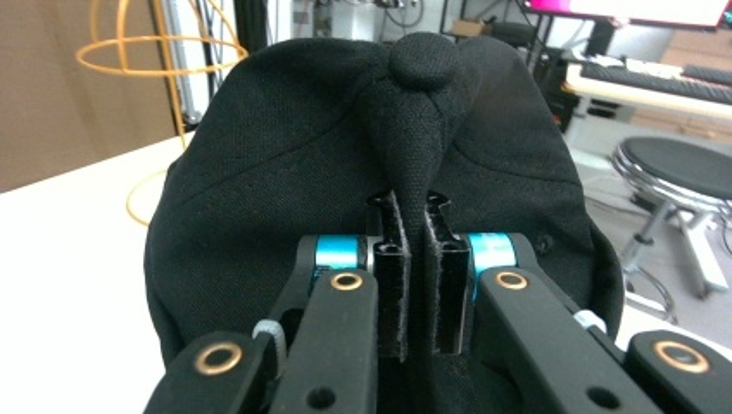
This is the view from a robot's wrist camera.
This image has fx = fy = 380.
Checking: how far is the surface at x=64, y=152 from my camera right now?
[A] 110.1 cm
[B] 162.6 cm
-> [B] 162.6 cm
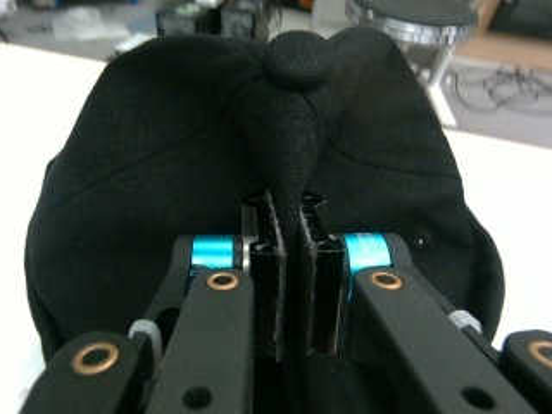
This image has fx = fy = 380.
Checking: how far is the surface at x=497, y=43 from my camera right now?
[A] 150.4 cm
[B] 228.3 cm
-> [B] 228.3 cm
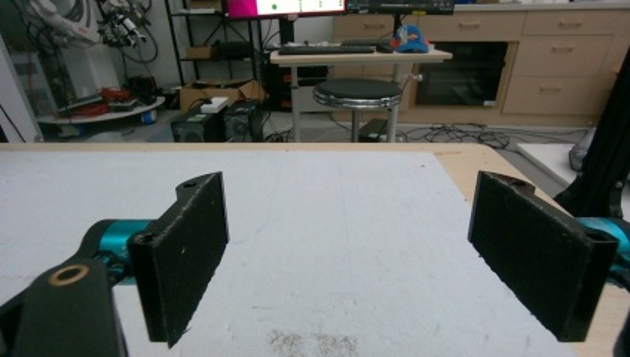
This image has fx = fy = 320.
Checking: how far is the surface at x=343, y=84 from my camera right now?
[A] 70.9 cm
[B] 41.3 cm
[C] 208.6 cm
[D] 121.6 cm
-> [D] 121.6 cm
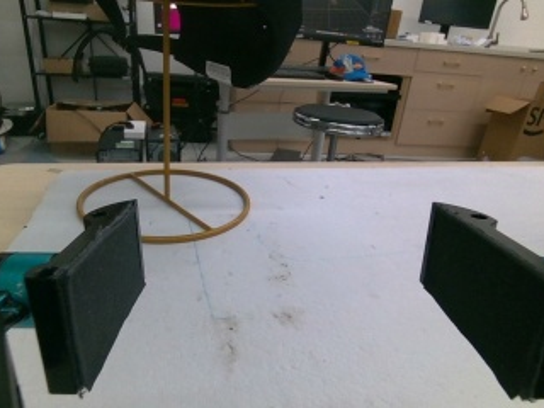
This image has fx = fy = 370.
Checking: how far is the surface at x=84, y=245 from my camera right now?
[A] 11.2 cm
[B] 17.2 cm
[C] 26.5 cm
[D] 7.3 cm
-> [D] 7.3 cm
